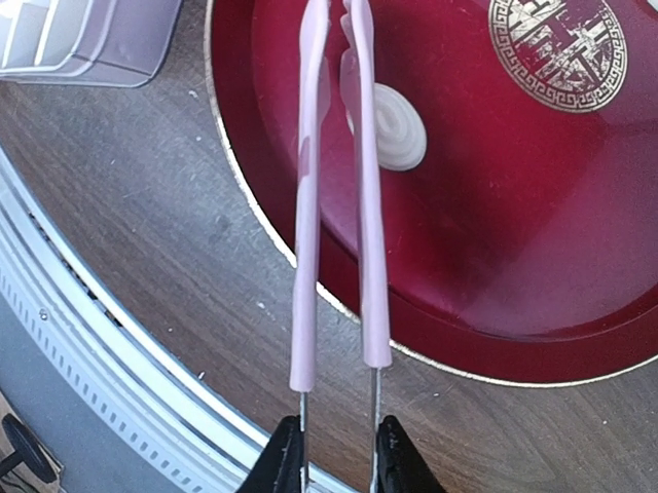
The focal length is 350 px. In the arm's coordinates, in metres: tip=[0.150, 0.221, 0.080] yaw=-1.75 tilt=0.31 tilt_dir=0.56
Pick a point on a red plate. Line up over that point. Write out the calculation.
Red plate: at (521, 228)
Spot straight below the gripper: (370, 332)
Offset right in the image ≈ 0.066 m
Offset up in the image ≈ 0.051 m
Image right, in the arm's axes = (cos(yaw), sin(yaw)) = (cos(-1.75), sin(-1.75)) = (-0.178, -0.984)
Image up, in the arm's axes = (-sin(yaw), cos(yaw)) = (0.984, -0.178)
Move = offset right * image right + offset up * image up = 0.066 * (-0.178, -0.984) + 0.051 * (0.984, -0.178) = (0.038, -0.074) m
Goal = tip + move = (0.150, 0.221) + (0.038, -0.074) = (0.188, 0.147) m
Length of the move = sqrt(0.038^2 + (-0.074)^2) = 0.083 m
Lined up already (within 0.02 m)? 0.083 >= 0.02, so no
